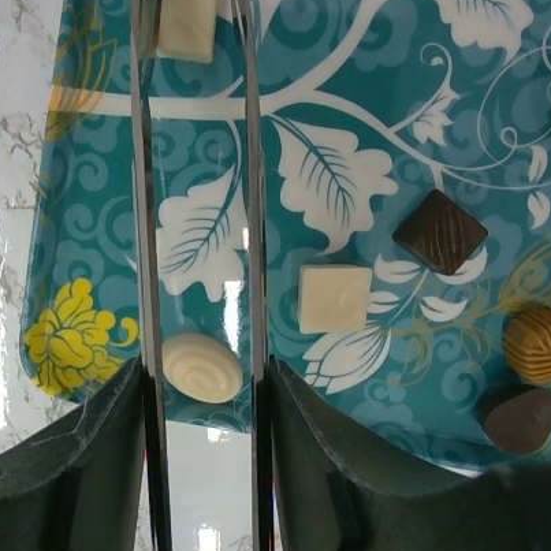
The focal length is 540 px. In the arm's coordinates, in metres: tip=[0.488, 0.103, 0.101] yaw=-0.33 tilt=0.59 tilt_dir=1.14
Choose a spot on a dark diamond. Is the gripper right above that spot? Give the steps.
Dark diamond: at (442, 230)
Spot straight below the gripper: (193, 295)
Gap right in the image ≈ 0.098 m
Gap up in the image ≈ 0.028 m
Image right, in the arm's axes = (cos(yaw), sin(yaw)) = (cos(-0.33), sin(-0.33)) = (0.946, -0.324)
Image up, in the arm's axes = (-sin(yaw), cos(yaw)) = (0.324, 0.946)
Move = gap right · image right + gap up · image up = 0.098 · (0.946, -0.324) + 0.028 · (0.324, 0.946) = (0.102, -0.005) m
New position = tip + move = (0.488, 0.103) + (0.102, -0.005) = (0.590, 0.098) m
Distance to move = √(0.102² + (-0.005)²) = 0.102 m
Lined up (within 0.02 m)? 0.102 ≥ 0.02, so no
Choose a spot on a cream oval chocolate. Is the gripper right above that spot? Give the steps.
Cream oval chocolate: at (204, 368)
Spot straight below the gripper: (193, 295)
Gap right in the image ≈ 0.004 m
Gap up in the image ≈ -0.030 m
Image right, in the arm's axes = (cos(yaw), sin(yaw)) = (cos(-0.33), sin(-0.33)) = (0.946, -0.324)
Image up, in the arm's axes = (-sin(yaw), cos(yaw)) = (0.324, 0.946)
Move = gap right · image right + gap up · image up = 0.004 · (0.946, -0.324) + (-0.030) · (0.324, 0.946) = (-0.006, -0.030) m
New position = tip + move = (0.488, 0.103) + (-0.006, -0.030) = (0.482, 0.073) m
Distance to move = √((-0.006)² + (-0.030)²) = 0.031 m
Lined up (within 0.02 m)? 0.031 ≥ 0.02, so no
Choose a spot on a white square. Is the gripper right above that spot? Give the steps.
White square: at (332, 298)
Spot straight below the gripper: (193, 295)
Gap right in the image ≈ 0.054 m
Gap up in the image ≈ 0.002 m
Image right, in the arm's axes = (cos(yaw), sin(yaw)) = (cos(-0.33), sin(-0.33)) = (0.946, -0.324)
Image up, in the arm's axes = (-sin(yaw), cos(yaw)) = (0.324, 0.946)
Move = gap right · image right + gap up · image up = 0.054 · (0.946, -0.324) + 0.002 · (0.324, 0.946) = (0.052, -0.016) m
New position = tip + move = (0.488, 0.103) + (0.052, -0.016) = (0.540, 0.087) m
Distance to move = √(0.052² + (-0.016)²) = 0.054 m
Lined up (within 0.02 m)? 0.054 ≥ 0.02, so no
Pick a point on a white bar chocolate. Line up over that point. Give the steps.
White bar chocolate: at (186, 22)
Spot straight below the gripper: (193, 295)
Gap right in the image ≈ -0.001 m
Gap up in the image ≈ 0.103 m
Image right, in the arm's axes = (cos(yaw), sin(yaw)) = (cos(-0.33), sin(-0.33)) = (0.946, -0.324)
Image up, in the arm's axes = (-sin(yaw), cos(yaw)) = (0.324, 0.946)
Move = gap right · image right + gap up · image up = -0.001 · (0.946, -0.324) + 0.103 · (0.324, 0.946) = (0.032, 0.098) m
New position = tip + move = (0.488, 0.103) + (0.032, 0.098) = (0.520, 0.201) m
Distance to move = √(0.032² + 0.098²) = 0.103 m
Lined up before moving (within 0.02 m)? 0.103 ≥ 0.02, so no
